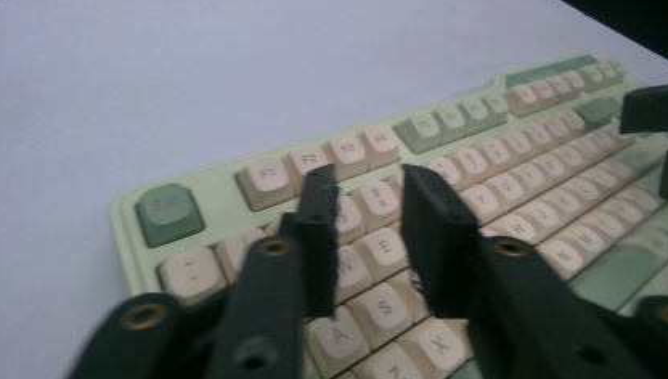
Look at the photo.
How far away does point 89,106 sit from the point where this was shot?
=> 0.194 m
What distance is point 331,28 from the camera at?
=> 0.302 m
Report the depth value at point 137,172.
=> 0.173 m
